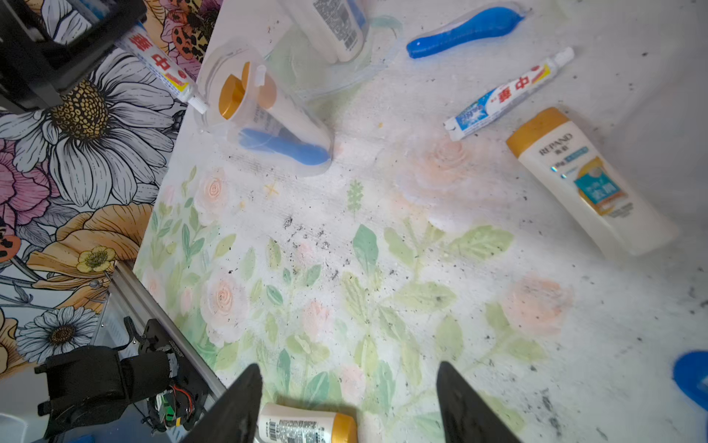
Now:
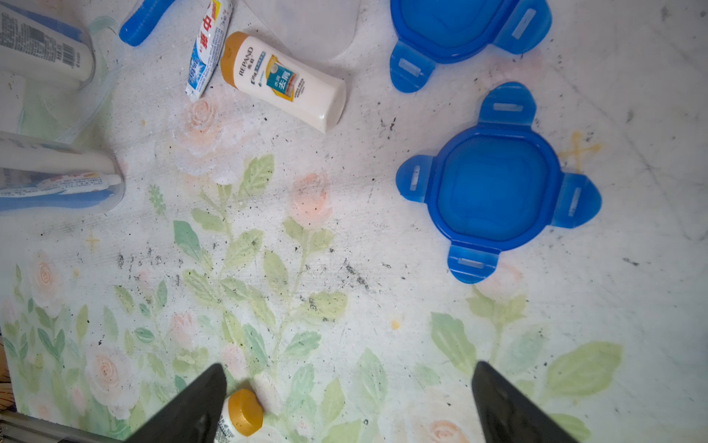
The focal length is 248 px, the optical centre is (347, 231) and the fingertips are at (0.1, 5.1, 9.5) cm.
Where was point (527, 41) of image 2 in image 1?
out of view
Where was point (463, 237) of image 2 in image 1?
out of view
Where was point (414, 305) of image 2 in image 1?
out of view
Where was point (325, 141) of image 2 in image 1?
[593, 263]
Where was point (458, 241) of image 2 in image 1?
out of view
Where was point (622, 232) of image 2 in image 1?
out of view
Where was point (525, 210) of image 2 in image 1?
out of view
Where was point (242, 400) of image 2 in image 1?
[350, 428]
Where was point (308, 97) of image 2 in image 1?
[627, 225]
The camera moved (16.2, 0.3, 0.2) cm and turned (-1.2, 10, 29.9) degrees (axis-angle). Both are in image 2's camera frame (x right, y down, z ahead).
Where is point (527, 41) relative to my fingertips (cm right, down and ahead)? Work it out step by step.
Same point in image 1: out of view, so can't triangulate
Depth: about 16.4 cm
Right of the camera: about 12.0 cm
Down from the camera: about -11.7 cm
From the fingertips = (right, down, depth) - fingertips = (12.0, -11.7, 16.4) - (0.1, 5.1, 9.5) = (11.9, -16.8, 6.9) cm
Between the fingers? no
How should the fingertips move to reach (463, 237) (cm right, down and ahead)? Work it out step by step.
Same point in image 1: out of view, so can't triangulate
Depth: about 18.9 cm
Right of the camera = (x - centre x) * depth / focal length = (463 - 347) * 18.9 / 248 = 8.8 cm
Down from the camera = (y - centre y) * depth / focal length = (237 - 231) * 18.9 / 248 = 0.5 cm
From the fingertips = (right, down, depth) - fingertips = (8.8, 0.5, 18.9) - (0.1, 5.1, 9.5) = (8.7, -4.6, 9.4) cm
Between the fingers? no
